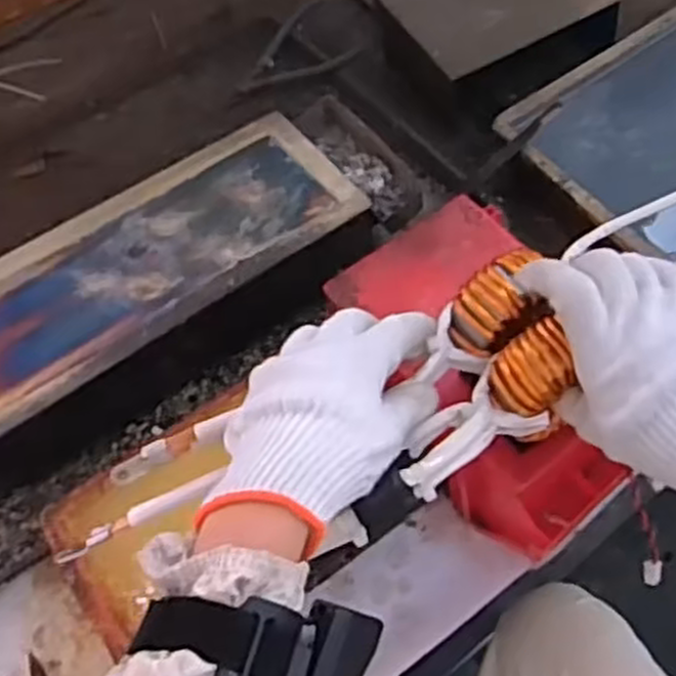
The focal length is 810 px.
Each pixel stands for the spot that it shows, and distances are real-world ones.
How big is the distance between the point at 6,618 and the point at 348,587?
0.23m

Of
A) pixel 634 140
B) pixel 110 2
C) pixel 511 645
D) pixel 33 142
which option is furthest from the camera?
pixel 110 2

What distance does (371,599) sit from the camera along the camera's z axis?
584 mm

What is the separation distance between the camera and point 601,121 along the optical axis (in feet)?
2.34

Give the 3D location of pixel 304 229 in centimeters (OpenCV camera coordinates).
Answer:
(-2.1, -8.6, 65.6)

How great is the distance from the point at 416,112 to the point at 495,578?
0.50 m

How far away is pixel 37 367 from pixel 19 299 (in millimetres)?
63

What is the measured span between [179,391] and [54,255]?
0.14 meters

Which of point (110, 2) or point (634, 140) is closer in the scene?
point (634, 140)

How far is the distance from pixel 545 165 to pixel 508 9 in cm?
22.2

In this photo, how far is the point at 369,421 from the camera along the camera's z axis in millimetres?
388

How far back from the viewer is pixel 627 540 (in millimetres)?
1292

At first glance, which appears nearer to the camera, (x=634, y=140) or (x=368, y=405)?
(x=368, y=405)

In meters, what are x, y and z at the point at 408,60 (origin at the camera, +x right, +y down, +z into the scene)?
(0.080, -0.301, 0.872)

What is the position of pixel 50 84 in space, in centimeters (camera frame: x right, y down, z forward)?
(-29.1, -27.0, 93.2)

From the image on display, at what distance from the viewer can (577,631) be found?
0.59m

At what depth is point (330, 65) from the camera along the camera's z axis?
0.85 metres

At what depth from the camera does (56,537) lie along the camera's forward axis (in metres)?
0.58

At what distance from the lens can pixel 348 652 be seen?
369 millimetres

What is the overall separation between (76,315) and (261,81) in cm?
35.3

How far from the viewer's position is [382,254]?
0.59m

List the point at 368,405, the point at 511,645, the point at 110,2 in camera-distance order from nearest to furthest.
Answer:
the point at 368,405, the point at 511,645, the point at 110,2
